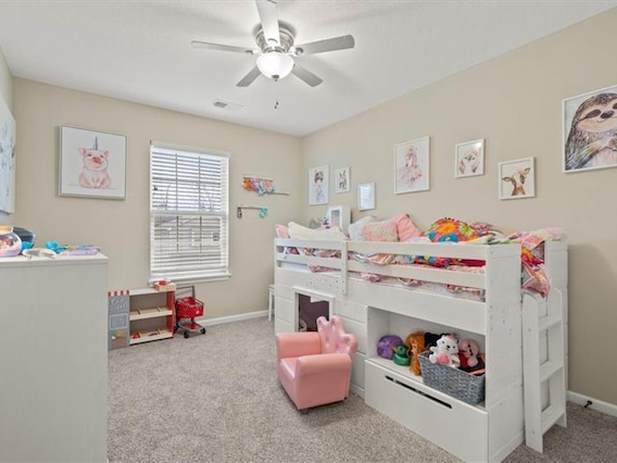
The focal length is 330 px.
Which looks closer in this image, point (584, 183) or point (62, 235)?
point (584, 183)

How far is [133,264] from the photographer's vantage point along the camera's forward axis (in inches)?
140

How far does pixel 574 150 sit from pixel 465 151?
0.76 m

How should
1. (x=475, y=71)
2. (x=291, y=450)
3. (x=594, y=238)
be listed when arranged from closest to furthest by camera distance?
(x=291, y=450) → (x=594, y=238) → (x=475, y=71)

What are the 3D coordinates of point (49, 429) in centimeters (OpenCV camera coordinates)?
(-91, 70, 116)

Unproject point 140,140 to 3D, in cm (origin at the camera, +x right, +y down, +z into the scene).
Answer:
(-184, -99, 360)

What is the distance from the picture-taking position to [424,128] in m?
3.12

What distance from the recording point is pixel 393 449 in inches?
66.7

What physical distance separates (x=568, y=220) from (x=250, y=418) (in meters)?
2.43

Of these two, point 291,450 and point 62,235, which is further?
point 62,235

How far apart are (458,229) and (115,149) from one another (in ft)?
11.1

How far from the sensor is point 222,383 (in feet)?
8.04

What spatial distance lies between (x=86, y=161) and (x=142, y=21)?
1.71 m

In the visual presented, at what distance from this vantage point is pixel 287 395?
2.25 m

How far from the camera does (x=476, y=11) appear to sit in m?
2.05

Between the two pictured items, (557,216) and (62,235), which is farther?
(62,235)

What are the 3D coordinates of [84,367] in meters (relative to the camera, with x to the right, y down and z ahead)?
(-0.83, 0.50, 1.21)

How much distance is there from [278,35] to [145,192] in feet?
7.98

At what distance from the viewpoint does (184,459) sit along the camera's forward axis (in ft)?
5.36

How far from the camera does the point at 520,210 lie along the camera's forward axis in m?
2.44

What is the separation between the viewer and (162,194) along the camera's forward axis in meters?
3.75

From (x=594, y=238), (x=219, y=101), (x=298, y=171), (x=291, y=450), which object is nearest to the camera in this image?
(x=291, y=450)

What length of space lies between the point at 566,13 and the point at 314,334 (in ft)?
8.86
